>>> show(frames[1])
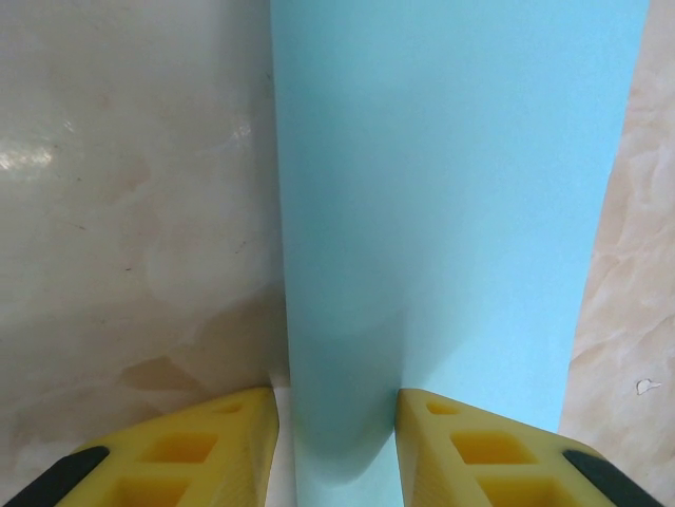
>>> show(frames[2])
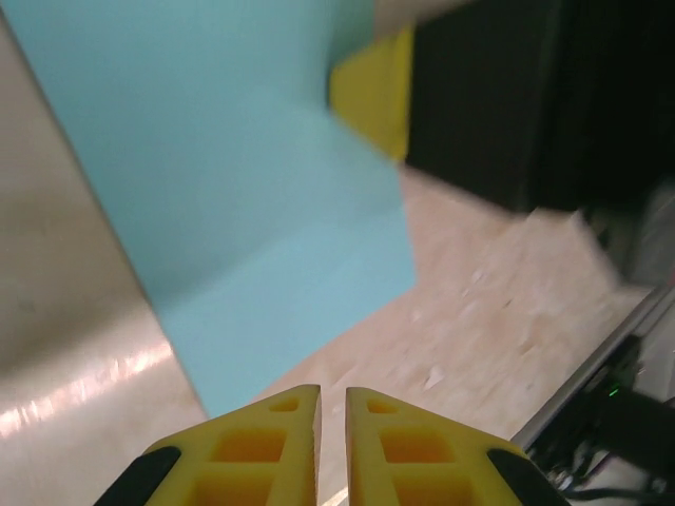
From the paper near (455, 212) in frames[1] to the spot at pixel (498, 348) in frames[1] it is 4.5 centimeters.
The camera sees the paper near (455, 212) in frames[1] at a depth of 9.2 centimeters.
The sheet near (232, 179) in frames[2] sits 12.2 centimeters from the camera.
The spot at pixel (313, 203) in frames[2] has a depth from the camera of 14.2 centimeters.
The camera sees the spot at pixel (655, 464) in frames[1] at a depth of 18.6 centimeters.
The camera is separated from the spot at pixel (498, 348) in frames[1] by 11.3 centimeters.
